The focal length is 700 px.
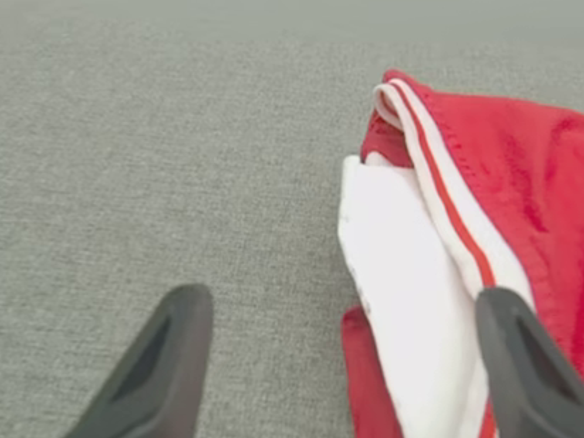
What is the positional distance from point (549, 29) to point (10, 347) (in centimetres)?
61.0

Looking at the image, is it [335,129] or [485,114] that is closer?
[485,114]

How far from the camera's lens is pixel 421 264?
17.3 cm

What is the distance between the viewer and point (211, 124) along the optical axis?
298 mm

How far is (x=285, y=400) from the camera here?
0.593 ft

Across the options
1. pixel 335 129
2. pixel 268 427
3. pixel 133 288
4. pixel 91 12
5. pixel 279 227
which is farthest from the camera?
pixel 91 12

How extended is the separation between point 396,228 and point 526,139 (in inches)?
2.13

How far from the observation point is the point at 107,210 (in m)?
0.246

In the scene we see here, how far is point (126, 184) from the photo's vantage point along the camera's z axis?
0.259 metres

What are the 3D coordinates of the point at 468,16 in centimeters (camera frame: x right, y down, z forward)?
(17.3, -19.8, 67.4)

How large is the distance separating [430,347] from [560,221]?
5.8 centimetres

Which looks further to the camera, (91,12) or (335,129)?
(91,12)

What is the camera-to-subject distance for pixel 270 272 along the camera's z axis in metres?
0.219

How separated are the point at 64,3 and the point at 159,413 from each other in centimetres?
40.3

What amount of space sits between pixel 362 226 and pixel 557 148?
69mm

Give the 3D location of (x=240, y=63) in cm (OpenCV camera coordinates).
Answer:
(-2.5, -7.7, 35.4)

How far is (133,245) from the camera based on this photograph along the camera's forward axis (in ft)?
0.757

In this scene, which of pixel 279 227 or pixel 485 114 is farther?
pixel 279 227

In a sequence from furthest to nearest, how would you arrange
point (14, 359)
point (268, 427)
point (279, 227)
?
point (279, 227)
point (14, 359)
point (268, 427)

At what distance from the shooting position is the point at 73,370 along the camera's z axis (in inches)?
7.52

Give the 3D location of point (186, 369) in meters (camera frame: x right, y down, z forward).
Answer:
(-0.013, 0.019, 0.089)

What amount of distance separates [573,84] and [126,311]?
24.7 cm

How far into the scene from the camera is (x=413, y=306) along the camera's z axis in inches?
6.49
